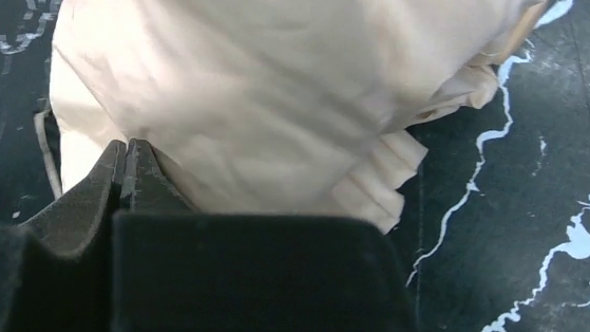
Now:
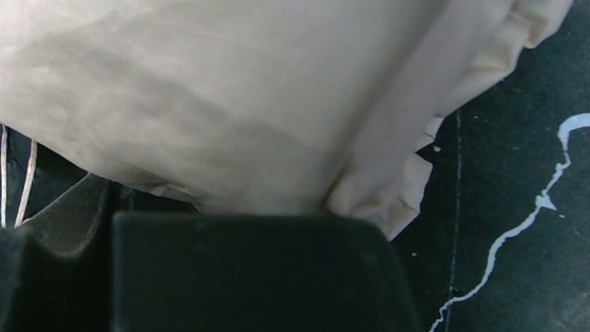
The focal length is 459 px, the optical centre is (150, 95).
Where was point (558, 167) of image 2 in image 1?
[478, 164]
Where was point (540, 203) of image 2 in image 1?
[470, 187]
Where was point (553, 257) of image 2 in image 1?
[479, 221]
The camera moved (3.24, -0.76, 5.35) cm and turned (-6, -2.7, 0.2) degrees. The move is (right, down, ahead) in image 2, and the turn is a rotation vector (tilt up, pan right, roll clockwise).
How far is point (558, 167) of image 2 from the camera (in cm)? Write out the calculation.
Same point in image 1: (478, 164)
Lens distortion: too large to triangulate
Estimated depth ~ 8.9 cm
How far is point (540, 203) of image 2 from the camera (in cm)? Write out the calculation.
Same point in image 1: (470, 187)
Lens distortion: too large to triangulate
Estimated depth ~ 9.1 cm
